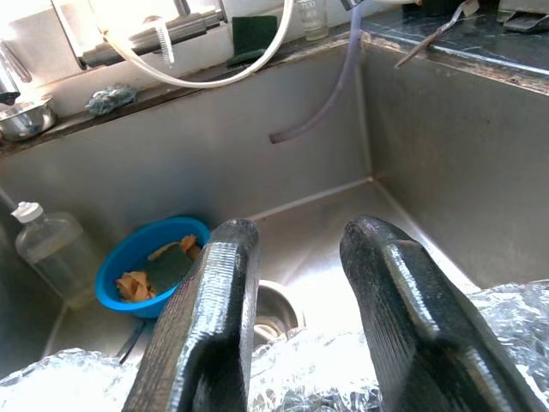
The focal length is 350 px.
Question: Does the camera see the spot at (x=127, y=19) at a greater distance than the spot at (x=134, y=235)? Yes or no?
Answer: no

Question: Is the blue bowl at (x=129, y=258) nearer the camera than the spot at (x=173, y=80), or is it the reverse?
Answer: the spot at (x=173, y=80)

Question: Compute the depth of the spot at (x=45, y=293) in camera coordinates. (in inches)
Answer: 17.9 in

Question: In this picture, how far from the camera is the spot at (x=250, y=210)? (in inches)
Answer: 21.1 in

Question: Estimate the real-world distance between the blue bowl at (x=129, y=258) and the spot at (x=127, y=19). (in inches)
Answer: 12.3 in

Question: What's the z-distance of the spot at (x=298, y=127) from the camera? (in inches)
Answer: 18.9 in

